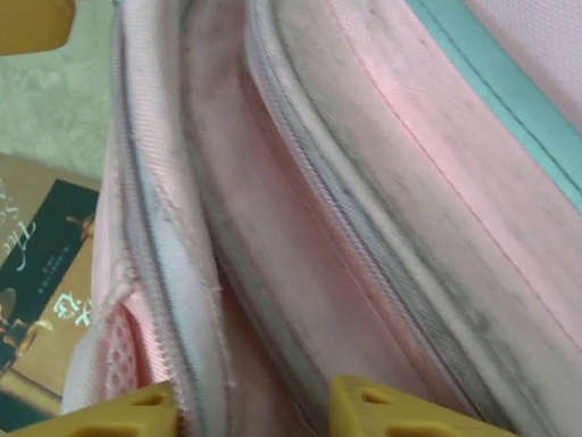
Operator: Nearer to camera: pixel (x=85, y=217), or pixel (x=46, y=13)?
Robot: Pixel (x=46, y=13).
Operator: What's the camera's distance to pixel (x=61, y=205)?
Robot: 26.3 cm.
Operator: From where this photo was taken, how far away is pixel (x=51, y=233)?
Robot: 25.4 cm.
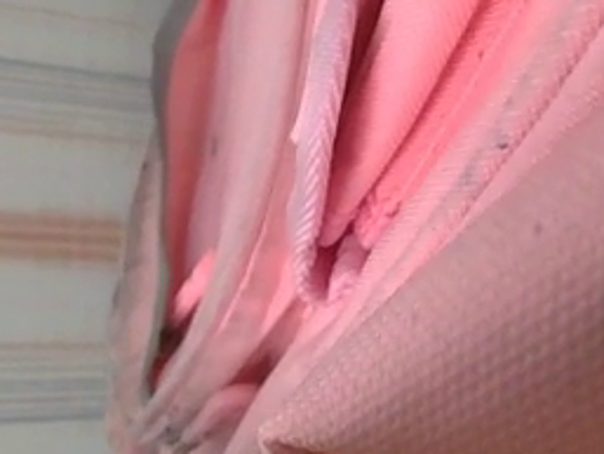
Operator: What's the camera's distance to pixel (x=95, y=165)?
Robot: 66.6 cm.
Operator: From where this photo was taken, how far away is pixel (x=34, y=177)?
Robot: 64.8 cm.
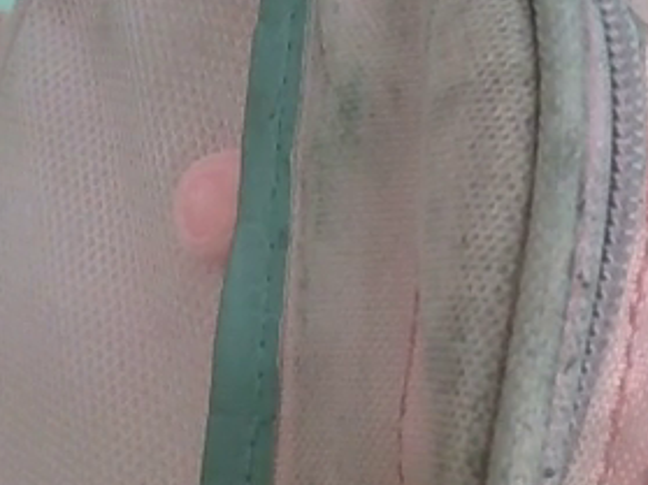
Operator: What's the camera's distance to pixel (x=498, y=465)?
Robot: 7.6 cm.
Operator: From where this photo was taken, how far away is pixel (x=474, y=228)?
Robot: 8.4 cm.
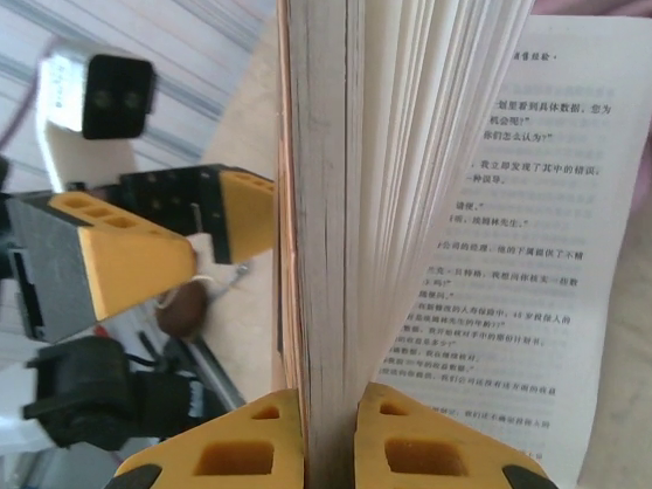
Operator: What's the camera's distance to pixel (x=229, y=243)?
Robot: 26.6 cm.
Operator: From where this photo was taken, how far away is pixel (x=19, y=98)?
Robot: 56.4 cm.
